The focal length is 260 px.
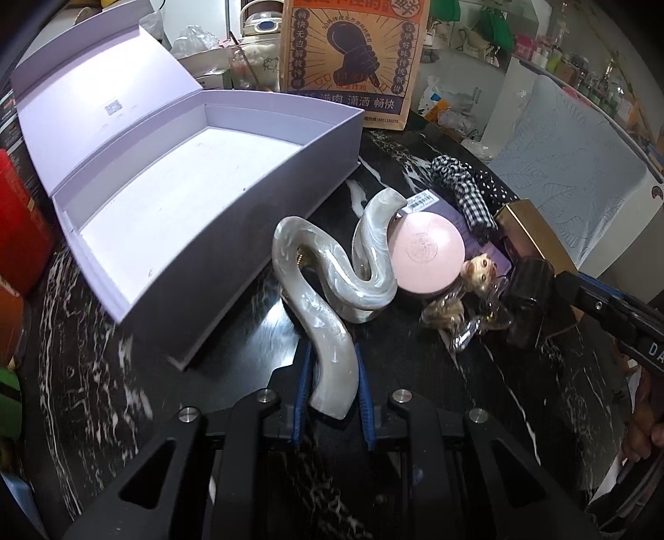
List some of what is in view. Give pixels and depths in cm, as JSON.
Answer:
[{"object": "black marble table", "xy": [498, 395], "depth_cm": 12.0}, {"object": "lilac box", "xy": [233, 233], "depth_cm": 11.5}, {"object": "hair clip", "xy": [332, 291], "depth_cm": 11.5}]

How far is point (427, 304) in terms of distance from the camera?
0.139 m

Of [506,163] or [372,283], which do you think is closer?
[372,283]

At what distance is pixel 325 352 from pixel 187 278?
0.068 metres

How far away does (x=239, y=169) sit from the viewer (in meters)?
0.209

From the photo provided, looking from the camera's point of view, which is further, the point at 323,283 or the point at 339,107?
the point at 339,107

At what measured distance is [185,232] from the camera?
0.545 ft

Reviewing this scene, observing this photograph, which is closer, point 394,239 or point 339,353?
point 339,353

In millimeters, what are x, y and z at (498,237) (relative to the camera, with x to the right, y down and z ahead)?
(122, -32, 155)

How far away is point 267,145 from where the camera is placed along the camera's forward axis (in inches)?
9.17

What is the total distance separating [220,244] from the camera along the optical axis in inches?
4.36

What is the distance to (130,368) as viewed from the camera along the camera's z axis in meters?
0.114

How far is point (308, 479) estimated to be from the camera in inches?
3.75

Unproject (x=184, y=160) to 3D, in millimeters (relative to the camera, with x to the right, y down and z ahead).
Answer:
(-159, -130, 220)

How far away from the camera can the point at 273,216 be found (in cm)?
14.1

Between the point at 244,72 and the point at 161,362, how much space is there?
41.8 cm

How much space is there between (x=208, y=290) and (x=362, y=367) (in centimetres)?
8.1

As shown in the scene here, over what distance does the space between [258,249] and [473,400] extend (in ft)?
0.502
